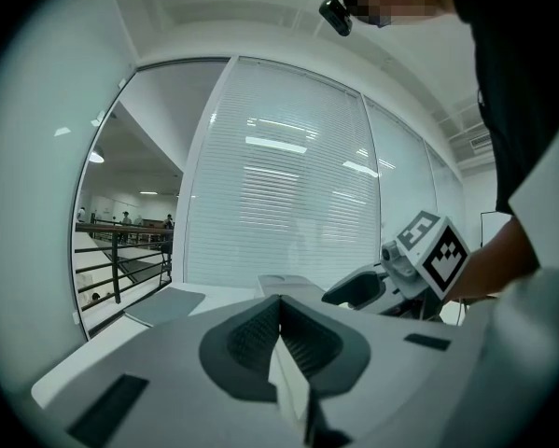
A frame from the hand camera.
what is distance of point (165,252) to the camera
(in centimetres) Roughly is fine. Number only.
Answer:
225
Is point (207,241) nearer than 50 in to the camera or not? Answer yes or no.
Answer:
Yes.
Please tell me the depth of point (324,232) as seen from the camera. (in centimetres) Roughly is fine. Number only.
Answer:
69
